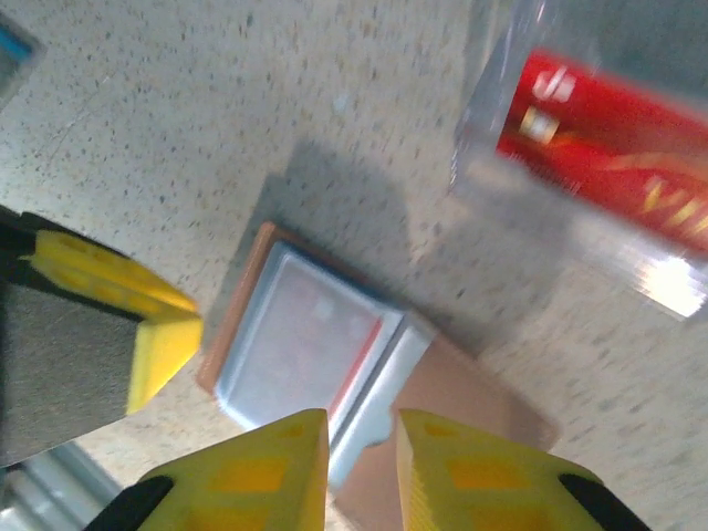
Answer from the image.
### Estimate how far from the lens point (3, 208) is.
0.152 metres

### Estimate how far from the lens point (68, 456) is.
0.304 metres

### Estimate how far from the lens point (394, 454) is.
0.190 metres

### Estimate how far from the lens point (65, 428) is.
0.131 metres

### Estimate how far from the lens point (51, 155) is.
0.271 metres

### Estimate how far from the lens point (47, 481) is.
0.317 metres

